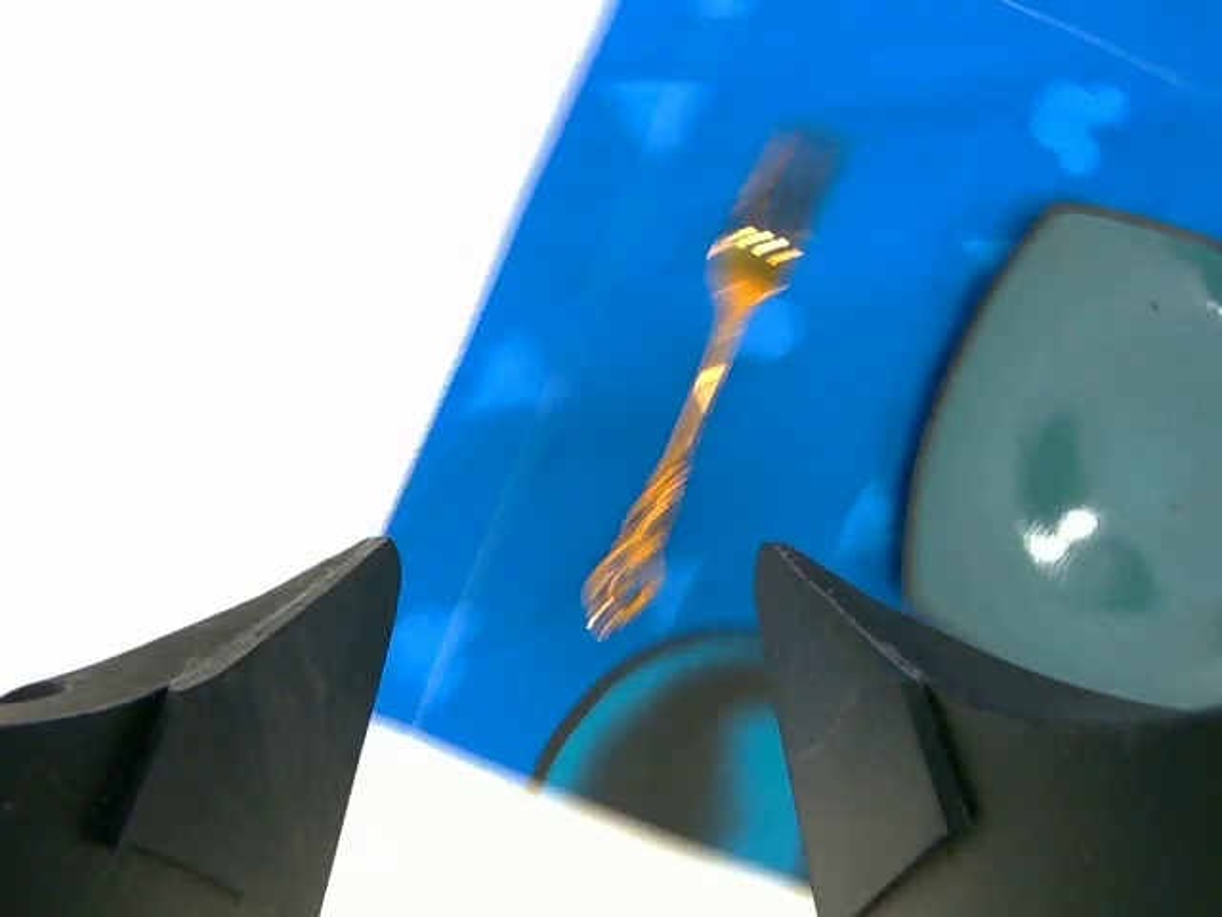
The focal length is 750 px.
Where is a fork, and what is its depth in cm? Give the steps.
Location: (692, 409)
Endpoints: (592, 634), (809, 130)
Apparent size = √((809 − 592)² + (634 − 130)²) = 549 px
Actual size ≈ 21.7 cm
Depth = focal length × actual size ÷ apparent size = 750 × 21.7 ÷ 549 = 29.6 cm
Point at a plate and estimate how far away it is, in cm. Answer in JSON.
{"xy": [1079, 461], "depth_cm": 29.7}
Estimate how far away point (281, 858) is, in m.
0.099
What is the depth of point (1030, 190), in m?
0.298
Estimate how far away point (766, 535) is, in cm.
30.2
